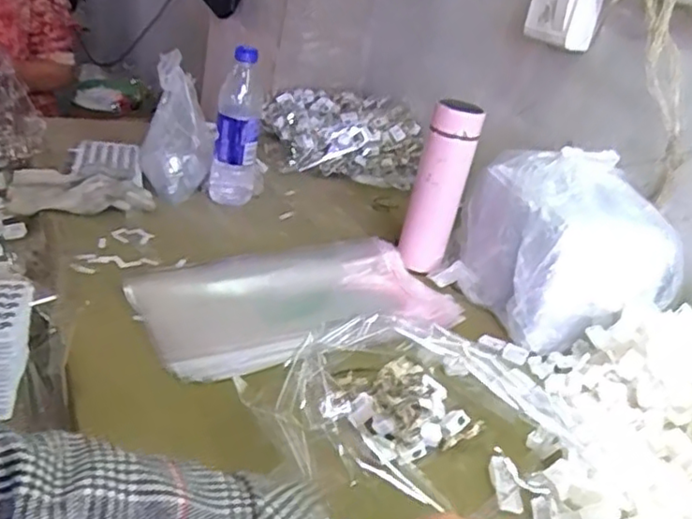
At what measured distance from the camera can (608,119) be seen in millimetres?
859

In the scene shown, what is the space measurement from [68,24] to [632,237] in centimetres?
127.4

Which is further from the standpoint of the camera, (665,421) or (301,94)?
(301,94)

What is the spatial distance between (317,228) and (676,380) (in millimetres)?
480

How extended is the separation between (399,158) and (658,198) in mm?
467

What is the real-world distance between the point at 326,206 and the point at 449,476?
0.514 metres

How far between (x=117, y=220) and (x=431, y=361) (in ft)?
1.471

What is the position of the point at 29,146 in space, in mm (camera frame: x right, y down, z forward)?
(-480, -171, 999)

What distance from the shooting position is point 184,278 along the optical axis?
0.734 meters

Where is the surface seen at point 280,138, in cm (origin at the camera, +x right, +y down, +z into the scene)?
(-11.7, -21.7, 118.5)

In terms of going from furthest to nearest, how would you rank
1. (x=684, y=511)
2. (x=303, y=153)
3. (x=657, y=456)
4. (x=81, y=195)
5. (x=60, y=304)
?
(x=303, y=153) > (x=81, y=195) > (x=60, y=304) > (x=657, y=456) > (x=684, y=511)

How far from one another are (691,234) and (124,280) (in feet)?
2.097

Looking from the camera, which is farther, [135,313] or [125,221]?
[125,221]

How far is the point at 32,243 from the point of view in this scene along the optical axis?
32.11 inches

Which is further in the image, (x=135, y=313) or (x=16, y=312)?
(x=135, y=313)

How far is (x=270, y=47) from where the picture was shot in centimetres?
129.9

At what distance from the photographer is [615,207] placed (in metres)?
0.737

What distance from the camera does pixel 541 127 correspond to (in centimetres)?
96.4

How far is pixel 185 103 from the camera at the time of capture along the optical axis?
0.940 metres

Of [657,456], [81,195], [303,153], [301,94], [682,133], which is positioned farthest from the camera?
[301,94]

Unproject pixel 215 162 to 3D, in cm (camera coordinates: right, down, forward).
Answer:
(-18.7, -13.9, 95.1)

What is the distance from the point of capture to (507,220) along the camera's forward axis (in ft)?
2.597

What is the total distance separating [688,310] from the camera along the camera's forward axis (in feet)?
2.361
